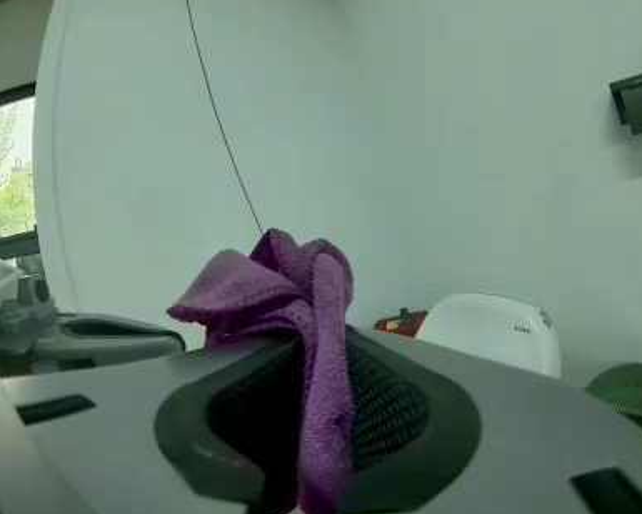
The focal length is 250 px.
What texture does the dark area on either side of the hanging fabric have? A mesh-like grid of small bumps or holes
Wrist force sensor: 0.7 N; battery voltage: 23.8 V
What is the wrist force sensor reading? 0.7 N
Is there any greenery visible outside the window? Yes, some green foliage can be seen through it.
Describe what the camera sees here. A purple cloth is bunched up in the middle of the view, with part of it hanging down over a dark, textured part of a grey surface. Behind it are pale walls, a rounded white object on the right and some grey equipment on the left. A bit of a window shows at the left edge.
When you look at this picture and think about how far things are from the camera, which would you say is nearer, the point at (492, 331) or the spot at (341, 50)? the point at (492, 331)
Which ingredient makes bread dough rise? Yeast
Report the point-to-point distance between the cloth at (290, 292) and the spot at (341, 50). approximately 148.8 centimeters
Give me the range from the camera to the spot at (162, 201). approximately 83.3 centimeters
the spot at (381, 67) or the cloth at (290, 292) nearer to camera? the cloth at (290, 292)
